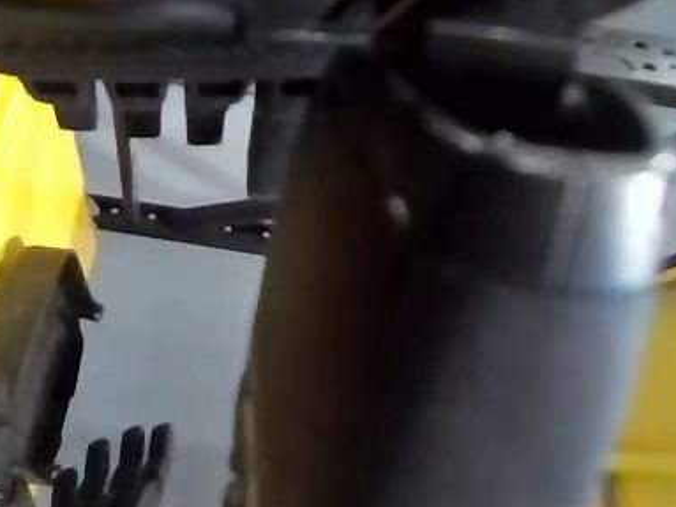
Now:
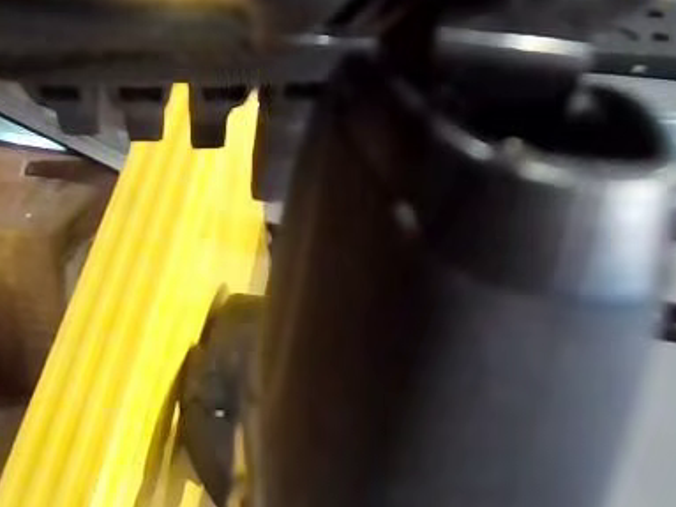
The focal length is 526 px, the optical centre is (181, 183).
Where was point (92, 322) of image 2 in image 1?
out of view
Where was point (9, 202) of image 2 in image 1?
out of view
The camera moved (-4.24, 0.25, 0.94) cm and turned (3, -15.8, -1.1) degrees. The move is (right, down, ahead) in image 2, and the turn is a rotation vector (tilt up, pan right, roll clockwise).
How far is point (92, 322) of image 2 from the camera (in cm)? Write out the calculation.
In image 1: out of view, so can't triangulate
Estimated depth ~ 27.3 cm
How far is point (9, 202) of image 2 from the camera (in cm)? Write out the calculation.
In image 1: out of view, so can't triangulate
Estimated depth ~ 46.1 cm
